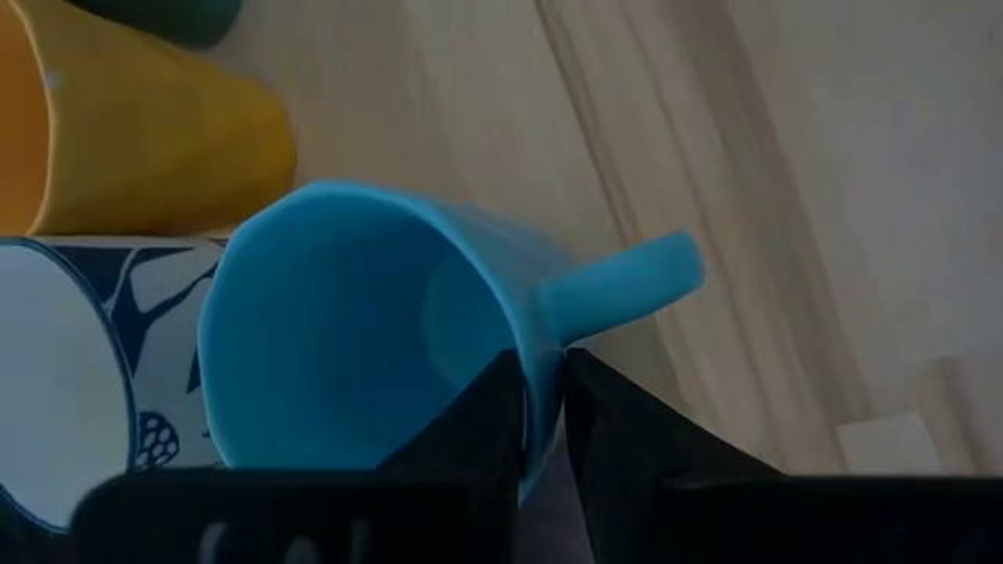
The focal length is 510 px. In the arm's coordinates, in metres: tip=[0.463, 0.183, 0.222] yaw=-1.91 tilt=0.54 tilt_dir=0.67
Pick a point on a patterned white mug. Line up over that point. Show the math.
Patterned white mug: at (71, 384)
Where the gripper would land: (690, 293)
Error right in the picture ≈ -0.122 m
Error up in the picture ≈ -0.008 m
Picture right, in the arm's axes = (cos(yaw), sin(yaw)) = (cos(-1.91), sin(-1.91)) = (-0.333, -0.943)
Picture up, in the arm's axes = (-sin(yaw), cos(yaw)) = (0.943, -0.333)
Move = error right × picture right + error up × picture up = -0.122 × (-0.333, -0.943) + (-0.008) × (0.943, -0.333) = (0.033, 0.118) m
Target = tip + move = (0.463, 0.183) + (0.033, 0.118) = (0.496, 0.301) m
Distance to move = √(0.033² + 0.118²) = 0.123 m
Lined up already (within 0.02 m)? 0.123 ≥ 0.02, so no
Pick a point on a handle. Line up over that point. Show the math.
Handle: at (629, 282)
Where the gripper would land: (690, 293)
Error right in the picture ≈ 0.015 m, after correcting for the viewing angle (in raw pixels, the point is left of the landing spot)
Error up in the picture ≈ 0.020 m
Picture right, in the arm's axes = (cos(yaw), sin(yaw)) = (cos(-1.91), sin(-1.91)) = (-0.333, -0.943)
Picture up, in the arm's axes = (-sin(yaw), cos(yaw)) = (0.943, -0.333)
Move = error right × picture right + error up × picture up = 0.015 × (-0.333, -0.943) + 0.020 × (0.943, -0.333) = (0.014, -0.021) m
Target = tip + move = (0.463, 0.183) + (0.014, -0.021) = (0.477, 0.162) m
Distance to move = √(0.014² + (-0.021)²) = 0.025 m
Lined up already (within 0.02 m)? 0.025 ≥ 0.02, so no
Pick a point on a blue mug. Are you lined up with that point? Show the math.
Blue mug: at (361, 328)
Where the gripper would land: (690, 293)
Error right in the picture ≈ -0.078 m
Error up in the picture ≈ 0.001 m
Picture right, in the arm's axes = (cos(yaw), sin(yaw)) = (cos(-1.91), sin(-1.91)) = (-0.333, -0.943)
Picture up, in the arm's axes = (-sin(yaw), cos(yaw)) = (0.943, -0.333)
Move = error right × picture right + error up × picture up = -0.078 × (-0.333, -0.943) + 0.001 × (0.943, -0.333) = (0.027, 0.073) m
Target = tip + move = (0.463, 0.183) + (0.027, 0.073) = (0.490, 0.256) m
Distance to move = √(0.027² + 0.073²) = 0.078 m
Lined up (within 0.02 m)? 0.078 ≥ 0.02, so no
